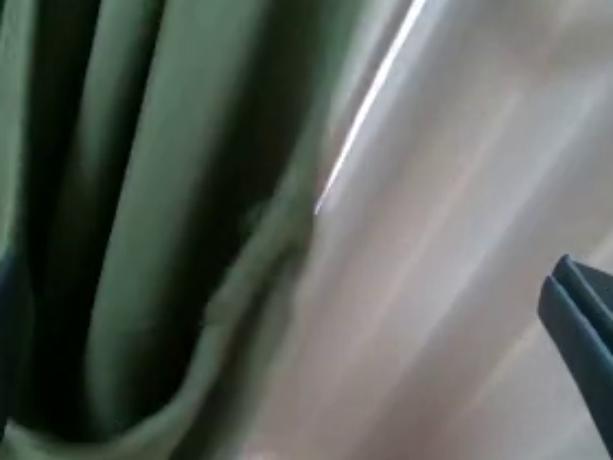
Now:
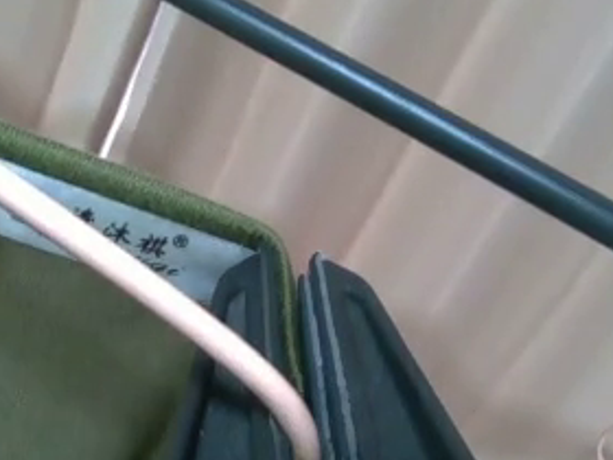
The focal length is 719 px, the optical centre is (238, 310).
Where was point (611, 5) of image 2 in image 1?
out of view
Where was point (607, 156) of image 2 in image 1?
out of view
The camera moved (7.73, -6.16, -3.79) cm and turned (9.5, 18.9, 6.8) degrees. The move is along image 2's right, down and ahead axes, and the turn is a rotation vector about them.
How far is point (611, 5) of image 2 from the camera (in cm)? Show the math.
In image 1: out of view, so can't triangulate
Depth ≈ 54.3 cm
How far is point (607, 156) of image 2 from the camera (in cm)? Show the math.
In image 1: out of view, so can't triangulate
Depth ≈ 58.5 cm
